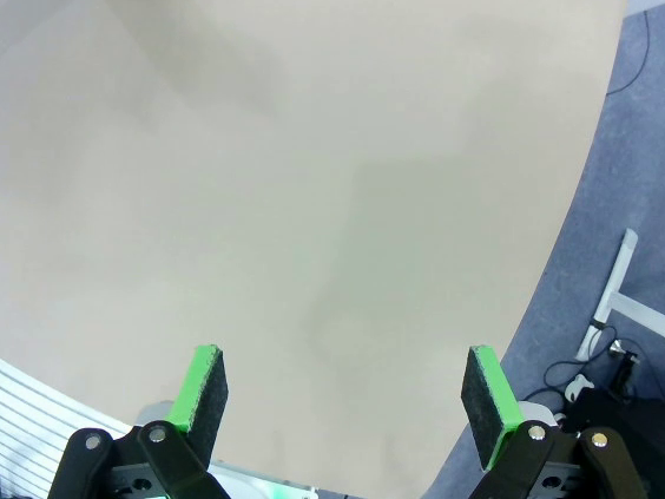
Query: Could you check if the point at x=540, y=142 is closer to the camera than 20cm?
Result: Nope.
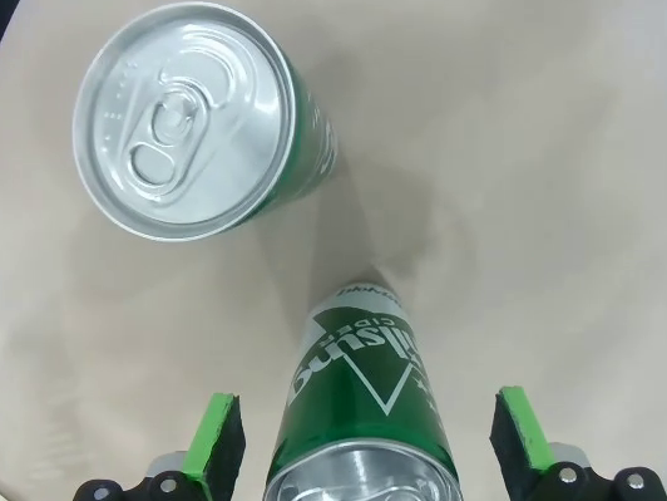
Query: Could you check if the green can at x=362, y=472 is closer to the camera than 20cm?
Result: Yep.
